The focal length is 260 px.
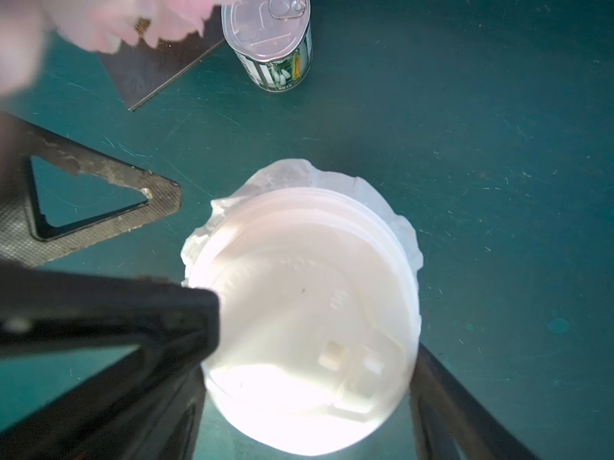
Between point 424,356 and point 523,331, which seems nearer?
point 424,356

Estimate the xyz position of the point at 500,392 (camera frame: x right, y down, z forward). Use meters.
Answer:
(0.203, 0.158, 0.282)

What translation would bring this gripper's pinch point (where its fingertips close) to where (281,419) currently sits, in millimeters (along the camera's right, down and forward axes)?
(-6, 13, -7)

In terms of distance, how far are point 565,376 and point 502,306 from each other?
0.092m

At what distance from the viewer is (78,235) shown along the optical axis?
11.7cm

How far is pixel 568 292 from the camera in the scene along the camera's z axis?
27.0 cm

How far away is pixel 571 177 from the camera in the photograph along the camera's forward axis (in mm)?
261

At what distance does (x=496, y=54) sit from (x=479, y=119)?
6.1 centimetres

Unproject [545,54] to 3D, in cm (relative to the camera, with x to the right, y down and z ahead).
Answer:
(23.4, -16.2, 25.5)

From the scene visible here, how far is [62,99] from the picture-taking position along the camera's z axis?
0.288 m

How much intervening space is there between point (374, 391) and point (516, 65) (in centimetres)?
32.3

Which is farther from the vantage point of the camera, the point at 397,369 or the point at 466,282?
the point at 466,282

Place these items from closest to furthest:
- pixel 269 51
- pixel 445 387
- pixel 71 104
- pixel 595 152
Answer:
pixel 445 387, pixel 269 51, pixel 595 152, pixel 71 104

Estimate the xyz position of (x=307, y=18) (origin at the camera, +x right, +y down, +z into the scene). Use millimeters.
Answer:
(0, -165, 210)

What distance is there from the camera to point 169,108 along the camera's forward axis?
281 millimetres

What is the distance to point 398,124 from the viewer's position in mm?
268

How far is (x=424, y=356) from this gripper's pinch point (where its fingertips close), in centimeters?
4.3

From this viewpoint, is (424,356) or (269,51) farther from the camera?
(269,51)

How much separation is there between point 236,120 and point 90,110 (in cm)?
17.6

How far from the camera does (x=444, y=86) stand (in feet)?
0.863

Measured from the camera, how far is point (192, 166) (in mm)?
284

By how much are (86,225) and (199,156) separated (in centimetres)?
18.2

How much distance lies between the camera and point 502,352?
279mm

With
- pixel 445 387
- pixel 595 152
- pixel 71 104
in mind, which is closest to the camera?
pixel 445 387

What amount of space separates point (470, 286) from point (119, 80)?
1.440 ft

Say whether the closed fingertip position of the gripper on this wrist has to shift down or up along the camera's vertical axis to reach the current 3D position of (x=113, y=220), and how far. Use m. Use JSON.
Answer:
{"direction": "up", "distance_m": 0.052}

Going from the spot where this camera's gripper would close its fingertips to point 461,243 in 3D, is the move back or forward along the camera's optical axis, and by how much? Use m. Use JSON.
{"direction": "forward", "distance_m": 0.175}
